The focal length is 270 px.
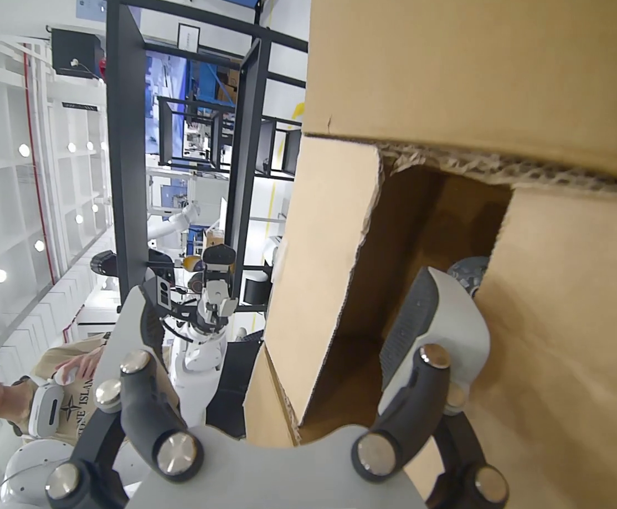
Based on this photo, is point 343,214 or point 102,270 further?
point 102,270

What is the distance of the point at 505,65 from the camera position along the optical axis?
76 millimetres

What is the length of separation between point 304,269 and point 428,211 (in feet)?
0.52

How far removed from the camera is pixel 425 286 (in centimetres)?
8.8

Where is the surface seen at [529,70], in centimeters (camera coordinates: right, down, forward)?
(6.0, -5.0, 7.1)

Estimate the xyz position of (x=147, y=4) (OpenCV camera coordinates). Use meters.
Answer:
(-0.332, -0.518, 0.500)

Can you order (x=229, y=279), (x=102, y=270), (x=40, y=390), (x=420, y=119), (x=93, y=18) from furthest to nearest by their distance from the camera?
(x=93, y=18), (x=102, y=270), (x=40, y=390), (x=229, y=279), (x=420, y=119)

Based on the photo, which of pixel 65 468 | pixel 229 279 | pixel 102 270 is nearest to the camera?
pixel 65 468

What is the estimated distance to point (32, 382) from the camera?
2.372 ft

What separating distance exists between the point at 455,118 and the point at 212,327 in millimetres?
494

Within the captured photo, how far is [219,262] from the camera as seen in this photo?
47.7cm

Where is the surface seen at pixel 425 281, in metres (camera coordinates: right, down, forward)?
(0.038, 0.010, 0.089)

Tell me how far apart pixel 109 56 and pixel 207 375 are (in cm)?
73.3

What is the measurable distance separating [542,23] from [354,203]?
10.3 centimetres

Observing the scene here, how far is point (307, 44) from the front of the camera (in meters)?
0.67

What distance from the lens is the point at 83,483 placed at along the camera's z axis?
55 mm

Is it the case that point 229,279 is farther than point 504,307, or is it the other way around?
point 229,279

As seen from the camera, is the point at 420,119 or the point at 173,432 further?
the point at 420,119

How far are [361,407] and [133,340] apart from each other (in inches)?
9.54

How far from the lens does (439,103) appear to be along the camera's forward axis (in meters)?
0.10

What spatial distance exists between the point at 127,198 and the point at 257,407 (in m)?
0.63

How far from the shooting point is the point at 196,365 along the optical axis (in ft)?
1.76

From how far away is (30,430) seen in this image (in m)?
0.63
